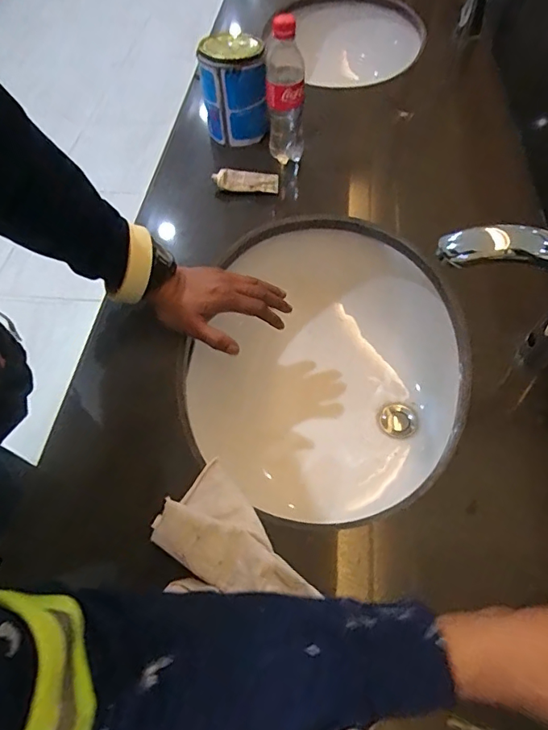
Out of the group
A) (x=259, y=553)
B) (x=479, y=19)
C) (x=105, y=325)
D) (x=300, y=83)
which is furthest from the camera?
(x=479, y=19)

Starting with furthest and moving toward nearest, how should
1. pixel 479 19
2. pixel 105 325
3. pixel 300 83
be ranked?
pixel 479 19 → pixel 300 83 → pixel 105 325

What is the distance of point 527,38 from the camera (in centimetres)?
101.9

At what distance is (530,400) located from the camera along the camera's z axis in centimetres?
55.0

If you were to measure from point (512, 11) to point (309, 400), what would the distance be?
3.529 ft

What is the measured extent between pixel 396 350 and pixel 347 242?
0.617 ft

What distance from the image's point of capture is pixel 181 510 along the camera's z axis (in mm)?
417

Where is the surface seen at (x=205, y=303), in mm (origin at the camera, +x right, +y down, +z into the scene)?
(-82, -74, 575)

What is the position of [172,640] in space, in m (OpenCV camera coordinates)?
(-0.061, 0.168, 0.291)

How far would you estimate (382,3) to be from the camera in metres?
1.140

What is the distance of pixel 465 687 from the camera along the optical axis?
264mm

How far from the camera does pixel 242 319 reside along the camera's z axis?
76.5cm

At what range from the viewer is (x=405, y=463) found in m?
0.681

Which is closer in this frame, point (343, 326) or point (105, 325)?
point (105, 325)

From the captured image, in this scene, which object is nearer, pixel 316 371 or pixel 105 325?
pixel 105 325

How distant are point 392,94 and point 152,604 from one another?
123.9 centimetres

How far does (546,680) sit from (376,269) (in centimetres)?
57.9

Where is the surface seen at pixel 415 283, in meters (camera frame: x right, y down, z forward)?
(0.212, -0.122, 0.717)

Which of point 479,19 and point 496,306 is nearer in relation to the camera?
point 496,306

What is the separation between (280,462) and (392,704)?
15.25 inches

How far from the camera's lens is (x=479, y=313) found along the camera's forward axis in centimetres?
64.4

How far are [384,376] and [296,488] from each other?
0.769ft

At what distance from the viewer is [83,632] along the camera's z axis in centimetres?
28.4
